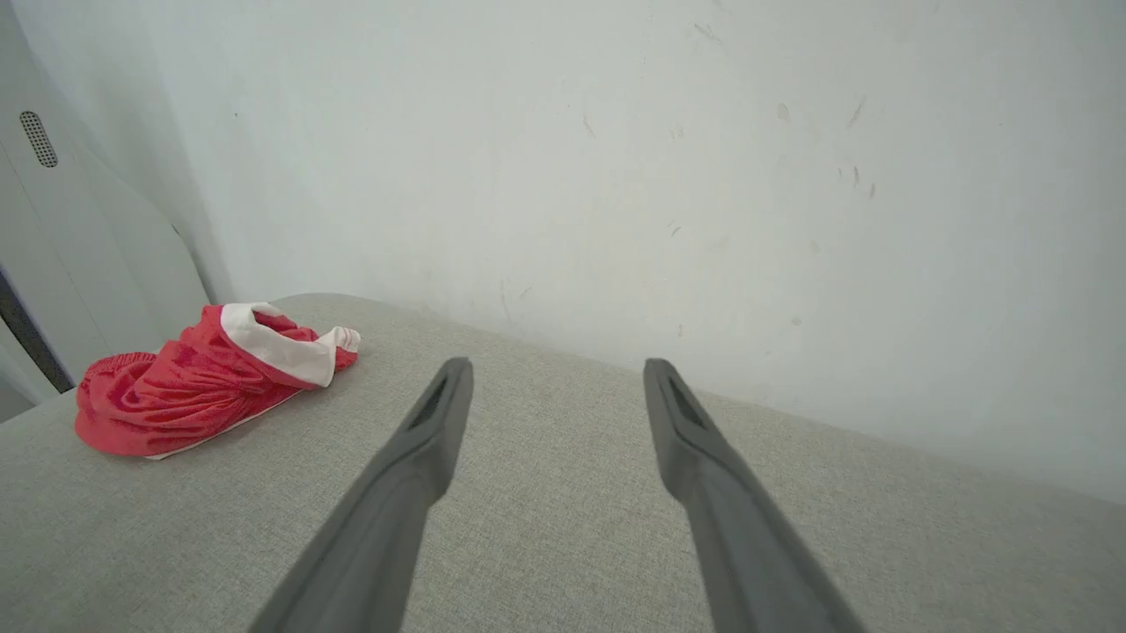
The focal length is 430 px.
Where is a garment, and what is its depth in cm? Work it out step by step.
Pixel: (193, 383)
Edges: (192, 326), (237, 426)
Span in pixels = sqrt((237 - 192)^2 + (426 - 326)^2) = 110 px
Actual span: about 8.5 cm
Depth = focal length * actual span / span in pixels = 430 * 8.5 / 110 = 33.2 cm
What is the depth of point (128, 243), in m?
0.827
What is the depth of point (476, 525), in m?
0.269
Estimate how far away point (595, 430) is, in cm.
35.9
